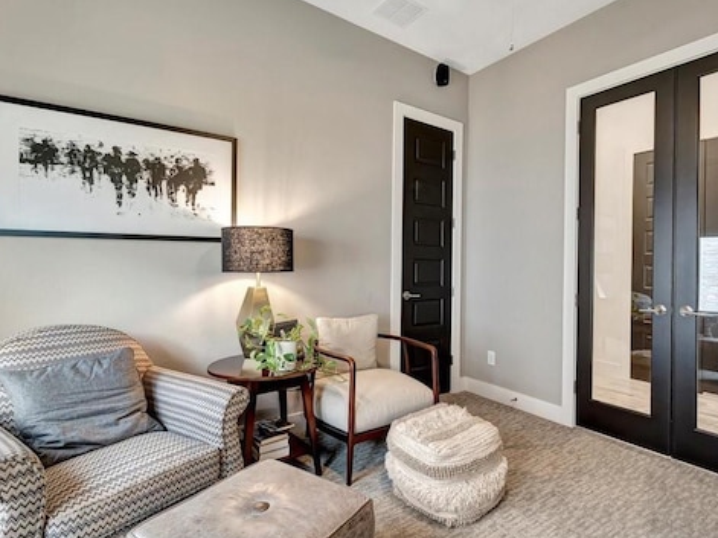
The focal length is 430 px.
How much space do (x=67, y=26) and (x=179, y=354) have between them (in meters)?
1.81

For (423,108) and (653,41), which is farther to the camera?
(423,108)

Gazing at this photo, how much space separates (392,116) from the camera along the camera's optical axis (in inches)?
137

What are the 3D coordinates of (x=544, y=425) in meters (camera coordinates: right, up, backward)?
(1.42, -1.19, -3.10)

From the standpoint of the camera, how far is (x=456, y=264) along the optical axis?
12.7 ft

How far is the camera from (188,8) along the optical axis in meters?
2.65

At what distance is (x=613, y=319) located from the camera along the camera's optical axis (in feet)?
9.37

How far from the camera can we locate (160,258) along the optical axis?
2.58 metres

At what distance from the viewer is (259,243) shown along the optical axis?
2.45m

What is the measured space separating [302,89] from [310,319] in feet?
5.31

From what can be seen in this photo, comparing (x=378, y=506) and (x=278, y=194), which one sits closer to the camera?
(x=378, y=506)

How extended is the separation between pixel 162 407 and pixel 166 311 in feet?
2.18

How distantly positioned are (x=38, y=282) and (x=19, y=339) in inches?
13.4

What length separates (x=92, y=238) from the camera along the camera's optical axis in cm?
240

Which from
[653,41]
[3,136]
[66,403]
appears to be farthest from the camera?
[653,41]

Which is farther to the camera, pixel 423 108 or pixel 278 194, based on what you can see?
pixel 423 108

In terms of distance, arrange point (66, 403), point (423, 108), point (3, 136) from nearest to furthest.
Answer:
1. point (66, 403)
2. point (3, 136)
3. point (423, 108)

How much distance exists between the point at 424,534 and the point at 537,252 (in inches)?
89.1

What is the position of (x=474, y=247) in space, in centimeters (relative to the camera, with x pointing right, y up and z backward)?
(109, 20, -389)

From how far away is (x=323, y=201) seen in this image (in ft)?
10.4

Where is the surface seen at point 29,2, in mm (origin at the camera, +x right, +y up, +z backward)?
(-1583, 1298, -2267)

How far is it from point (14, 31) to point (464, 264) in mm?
3330

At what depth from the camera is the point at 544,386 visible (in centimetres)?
326
